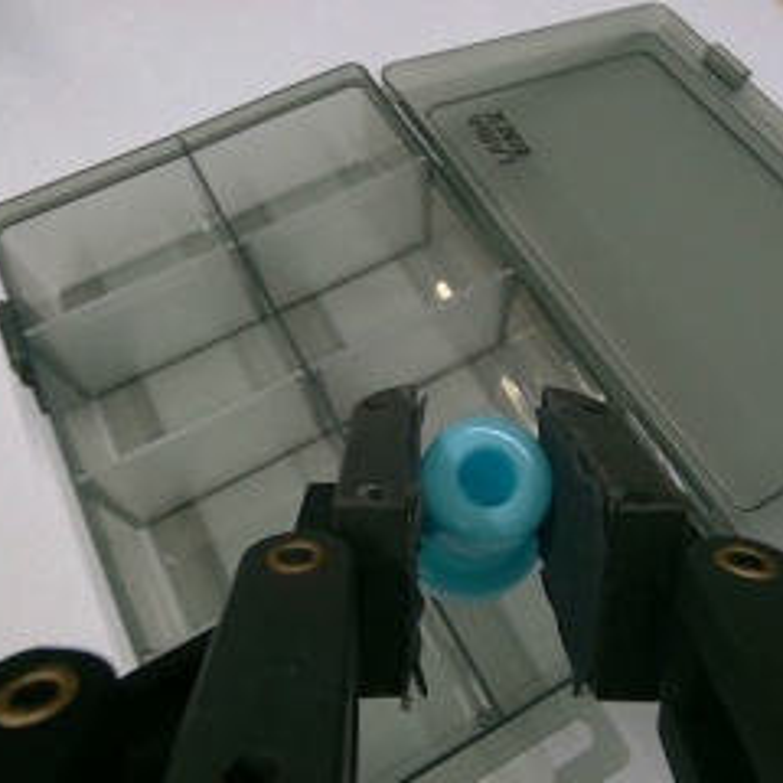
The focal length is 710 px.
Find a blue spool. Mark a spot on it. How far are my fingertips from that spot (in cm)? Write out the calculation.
Where the fingertips would meet: pixel (462, 432), depth ≈ 11.2 cm
Blue spool: pixel (487, 471), depth ≈ 9.7 cm
Forward = object depth − fingertip depth = 9.7 − 11.2 = -1.5 cm
Right of the fingertips ≈ 0.2 cm
Down from the fingertips ≈ 0.4 cm
Total distance = √(forward² + right² + down²) = √((-1.5)² + 0.2² + 0.4²) = 1.6 cm
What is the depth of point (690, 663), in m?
0.066
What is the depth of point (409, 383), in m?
0.224
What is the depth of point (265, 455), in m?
0.213
